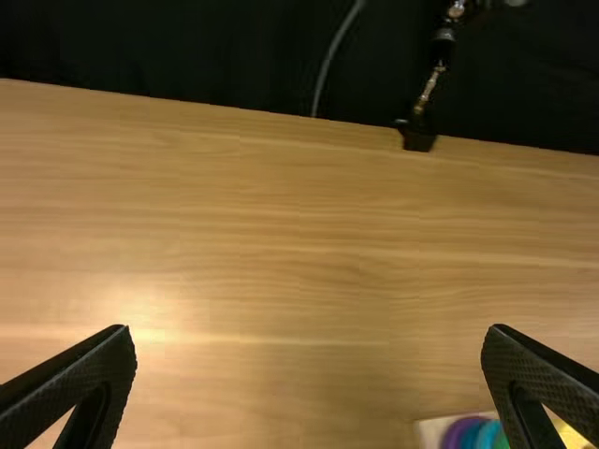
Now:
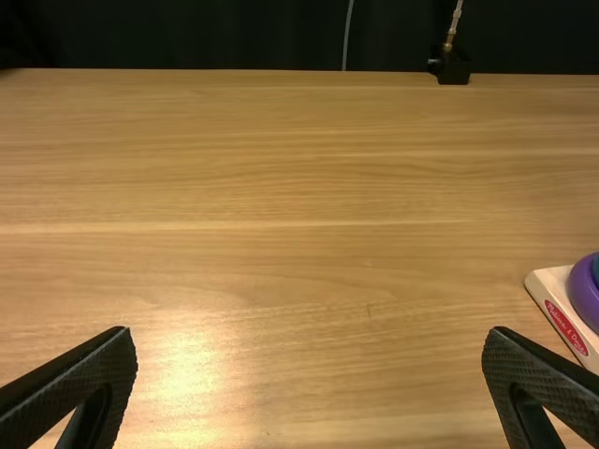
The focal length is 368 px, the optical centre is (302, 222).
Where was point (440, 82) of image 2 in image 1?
[404, 147]
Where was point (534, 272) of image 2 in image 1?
[418, 423]
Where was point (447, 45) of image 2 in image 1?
[418, 108]
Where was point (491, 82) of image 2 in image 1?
[452, 151]
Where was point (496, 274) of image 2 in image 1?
[391, 410]
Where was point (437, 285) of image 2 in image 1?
[340, 420]
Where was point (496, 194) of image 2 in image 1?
[417, 311]
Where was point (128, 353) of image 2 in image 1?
on the gripper
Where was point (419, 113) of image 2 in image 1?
[373, 192]
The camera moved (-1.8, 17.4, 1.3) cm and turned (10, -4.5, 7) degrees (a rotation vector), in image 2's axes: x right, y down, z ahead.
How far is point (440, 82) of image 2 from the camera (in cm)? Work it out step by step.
Match in image 1: (404, 147)
Lens distortion: small
With the camera's turn undone = (404, 147) rotated by (-10, 4.5, -7) degrees = (427, 198)
Disparity in y = 198 - 82 = 116 px
Pixels from centre = 198 - 222 = -24 px
Depth = (focal length · move down - pixels from centre · move ahead) / disparity = (368 · 17.4 - (-24) · 1.3) / 116 = (6403.2 - (-31.2)) / 116 = 6434.4 / 116 = 55.5 cm
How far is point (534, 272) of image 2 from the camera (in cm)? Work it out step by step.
Match in image 1: (418, 423)
Lens distortion: small
With the camera's turn undone = (418, 423) rotated by (-10, 4.5, -7) degrees = (499, 504)
Disparity in y = 504 - 272 = 232 px
Pixels from centre = 504 - 222 = 282 px
Depth = (focal length · move down - pixels from centre · move ahead) / disparity = (368 · 17.4 - 282 · 1.3) / 232 = (6403.2 - 366.6) / 232 = 6036.6 / 232 = 26.0 cm
